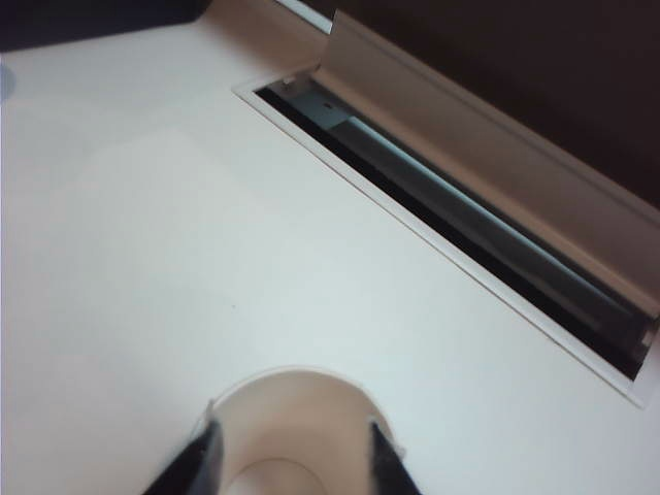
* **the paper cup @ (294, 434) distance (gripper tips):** 12.4 cm
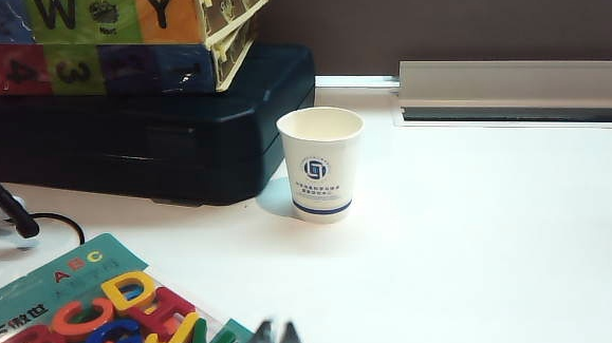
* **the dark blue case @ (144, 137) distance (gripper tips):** 37.2 cm
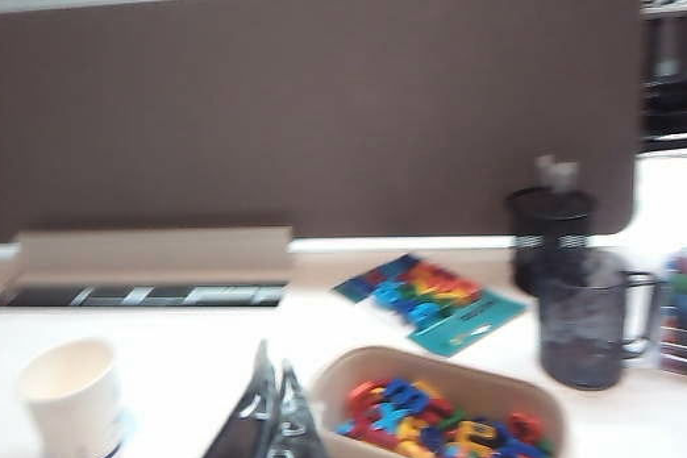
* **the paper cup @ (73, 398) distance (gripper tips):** 39.4 cm
